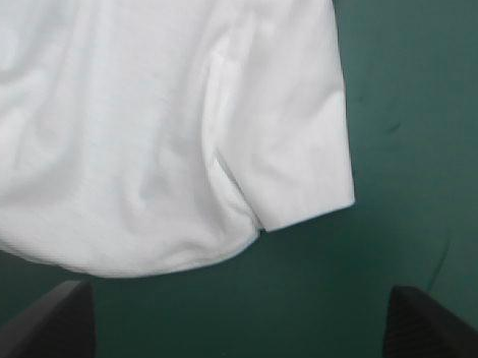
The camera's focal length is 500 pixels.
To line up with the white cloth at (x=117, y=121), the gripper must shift left.
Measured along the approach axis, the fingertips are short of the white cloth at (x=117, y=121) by 17.1 cm.
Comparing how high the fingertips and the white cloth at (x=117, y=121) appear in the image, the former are lower.
